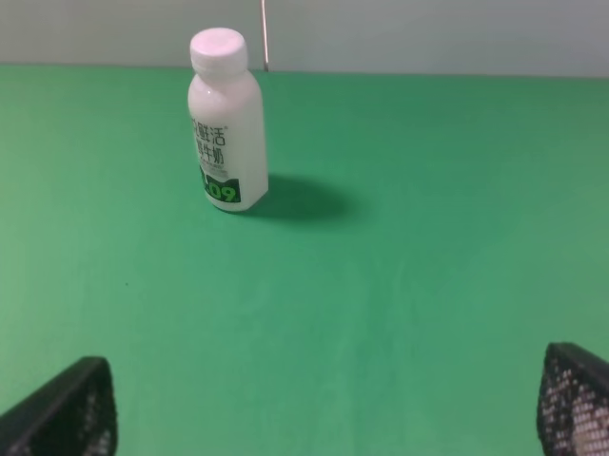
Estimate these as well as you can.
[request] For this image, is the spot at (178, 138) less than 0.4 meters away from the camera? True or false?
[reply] false
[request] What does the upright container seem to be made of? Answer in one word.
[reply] Plastic
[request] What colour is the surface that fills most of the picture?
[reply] Green
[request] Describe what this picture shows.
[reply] A small white bottle with dark printed characters stands near the far edge of a green surface, with dark gripper fingers visible in the lower corners.
